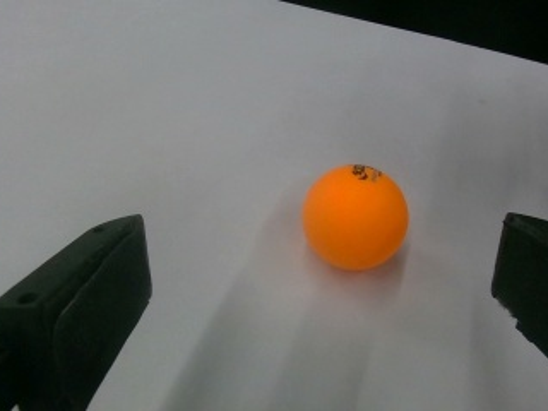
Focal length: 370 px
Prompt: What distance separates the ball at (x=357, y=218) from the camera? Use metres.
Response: It's roughly 0.125 m from the lens.

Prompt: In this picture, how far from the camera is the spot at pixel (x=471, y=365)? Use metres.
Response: The spot at pixel (x=471, y=365) sits about 0.129 m away.

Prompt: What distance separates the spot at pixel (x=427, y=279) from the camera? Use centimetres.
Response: 15.1 cm.

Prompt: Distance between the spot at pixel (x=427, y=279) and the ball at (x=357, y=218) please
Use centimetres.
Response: 5.1 cm or so.

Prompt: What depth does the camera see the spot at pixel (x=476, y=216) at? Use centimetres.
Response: 17.6 cm from the camera.

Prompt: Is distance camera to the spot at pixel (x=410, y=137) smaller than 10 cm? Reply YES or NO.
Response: NO

